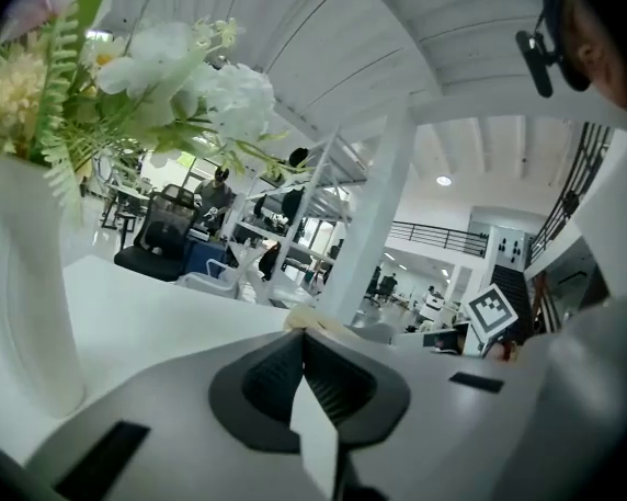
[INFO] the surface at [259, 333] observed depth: 39 cm
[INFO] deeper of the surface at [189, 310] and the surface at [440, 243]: the surface at [440, 243]
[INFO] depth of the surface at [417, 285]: 541 cm
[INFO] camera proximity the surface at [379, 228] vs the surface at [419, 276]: the surface at [379, 228]
